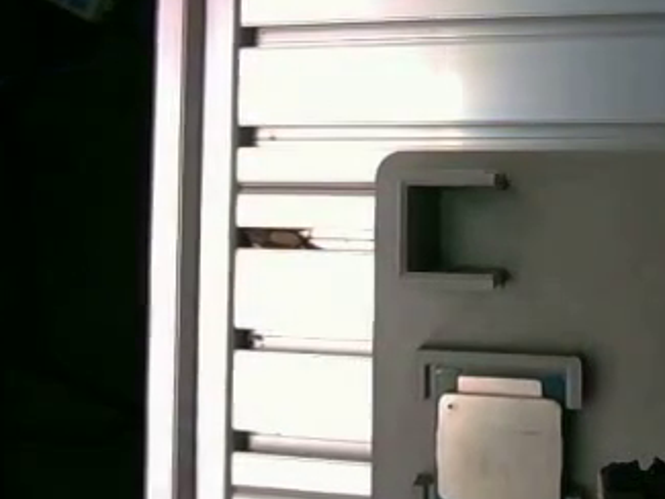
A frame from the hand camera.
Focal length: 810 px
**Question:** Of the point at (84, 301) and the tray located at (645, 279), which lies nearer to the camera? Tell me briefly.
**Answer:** The nearer one is the tray located at (645, 279).

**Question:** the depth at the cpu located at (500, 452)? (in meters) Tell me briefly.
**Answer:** That's 0.267 m.

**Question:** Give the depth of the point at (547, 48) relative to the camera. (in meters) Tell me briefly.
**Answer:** Its depth is about 0.279 m.

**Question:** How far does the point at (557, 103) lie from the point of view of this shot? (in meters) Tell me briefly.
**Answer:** 0.278 m from the camera.

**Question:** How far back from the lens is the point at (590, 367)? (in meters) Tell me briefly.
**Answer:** 0.271 m or so.

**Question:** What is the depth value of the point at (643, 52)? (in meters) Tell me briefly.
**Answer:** It's roughly 0.269 m from the lens.

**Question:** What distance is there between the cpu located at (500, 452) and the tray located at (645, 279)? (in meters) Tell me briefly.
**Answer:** Approximately 0.075 m.

